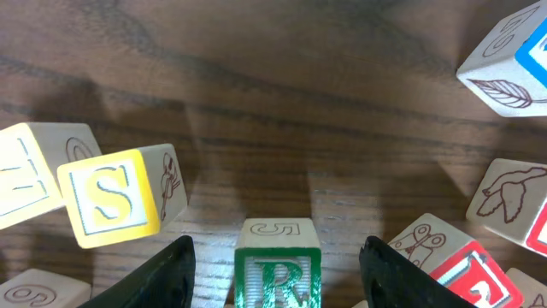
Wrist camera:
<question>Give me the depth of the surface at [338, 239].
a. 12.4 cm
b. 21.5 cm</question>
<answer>a. 12.4 cm</answer>
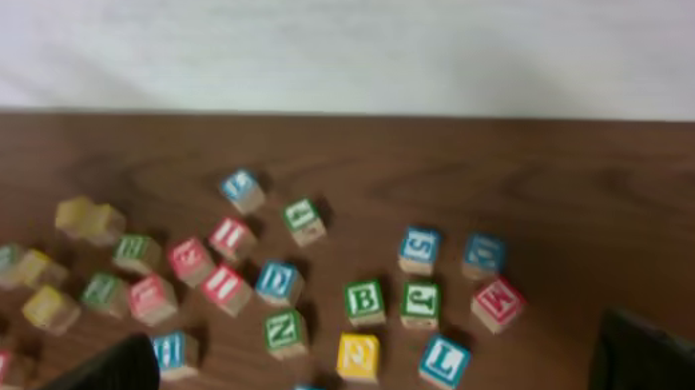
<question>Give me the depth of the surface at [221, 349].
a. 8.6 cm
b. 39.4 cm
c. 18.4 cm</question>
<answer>b. 39.4 cm</answer>
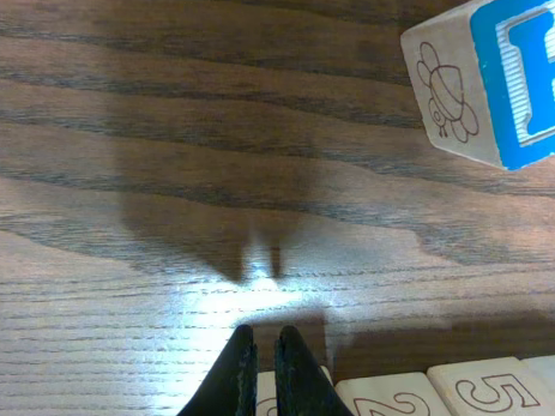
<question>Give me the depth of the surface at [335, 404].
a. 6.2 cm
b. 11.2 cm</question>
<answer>a. 6.2 cm</answer>
